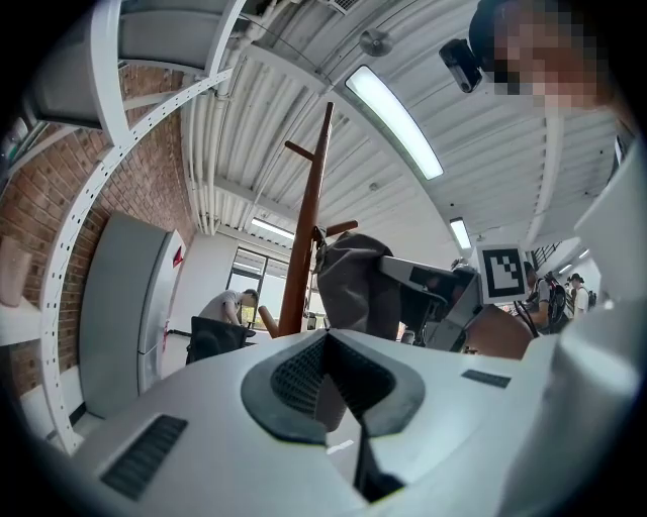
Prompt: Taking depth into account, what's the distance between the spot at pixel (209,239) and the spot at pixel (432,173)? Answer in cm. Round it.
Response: ~458cm

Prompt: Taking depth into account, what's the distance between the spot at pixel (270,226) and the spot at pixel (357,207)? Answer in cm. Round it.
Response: ~158cm

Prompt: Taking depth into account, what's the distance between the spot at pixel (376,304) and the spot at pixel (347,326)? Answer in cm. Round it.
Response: ~5cm

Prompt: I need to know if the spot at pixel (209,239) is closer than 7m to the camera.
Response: yes

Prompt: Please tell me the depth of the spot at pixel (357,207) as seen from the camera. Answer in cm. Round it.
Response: It's about 250cm away.

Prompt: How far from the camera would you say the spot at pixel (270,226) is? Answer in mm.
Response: Depth: 2676mm.

